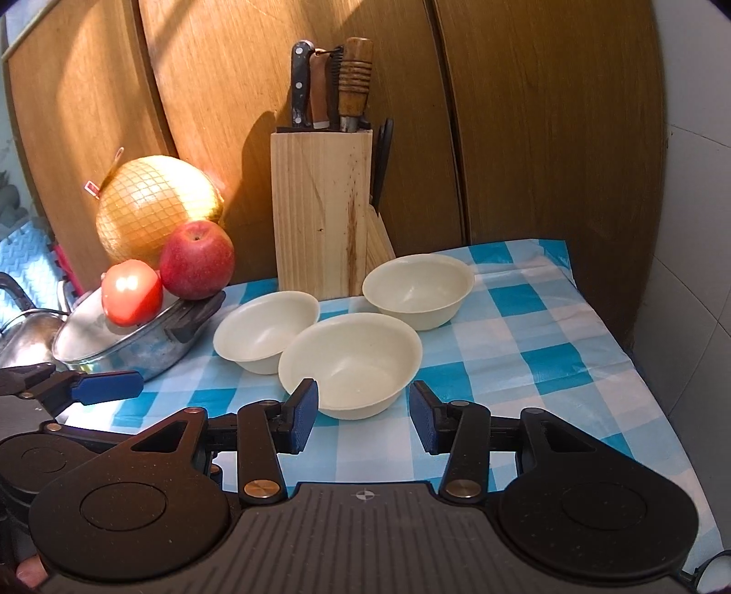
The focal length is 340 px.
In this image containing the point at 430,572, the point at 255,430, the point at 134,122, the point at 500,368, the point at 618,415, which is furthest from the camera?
the point at 134,122

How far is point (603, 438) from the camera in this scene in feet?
0.642

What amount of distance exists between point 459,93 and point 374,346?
316 mm

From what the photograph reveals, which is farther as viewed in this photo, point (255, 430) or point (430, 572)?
point (255, 430)

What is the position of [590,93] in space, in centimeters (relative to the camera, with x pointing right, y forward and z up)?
(30.5, 31.6, 29.2)

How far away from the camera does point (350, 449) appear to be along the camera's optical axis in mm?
243

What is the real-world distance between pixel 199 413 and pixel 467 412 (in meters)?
0.075

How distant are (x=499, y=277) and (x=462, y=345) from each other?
0.440 ft

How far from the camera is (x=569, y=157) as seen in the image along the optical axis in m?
0.376

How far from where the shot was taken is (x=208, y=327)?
0.425m

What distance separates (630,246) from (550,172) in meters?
0.219

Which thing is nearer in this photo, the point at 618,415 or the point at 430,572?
the point at 430,572

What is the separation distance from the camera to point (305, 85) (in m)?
0.308

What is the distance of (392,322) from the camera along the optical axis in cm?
29.5

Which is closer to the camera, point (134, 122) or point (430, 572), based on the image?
point (430, 572)

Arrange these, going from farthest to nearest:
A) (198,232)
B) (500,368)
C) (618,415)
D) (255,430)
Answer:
(198,232), (500,368), (618,415), (255,430)

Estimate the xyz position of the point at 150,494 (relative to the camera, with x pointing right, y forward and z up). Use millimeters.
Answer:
(-40, 47, -34)

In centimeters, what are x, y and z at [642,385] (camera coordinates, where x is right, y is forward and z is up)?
(24.1, 21.8, -6.6)

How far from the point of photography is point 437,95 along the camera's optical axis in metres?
0.352

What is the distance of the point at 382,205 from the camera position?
43.9 cm

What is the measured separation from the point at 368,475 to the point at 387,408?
6.3 centimetres

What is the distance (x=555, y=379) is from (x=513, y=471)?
0.097 meters

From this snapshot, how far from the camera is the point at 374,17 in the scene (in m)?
0.293
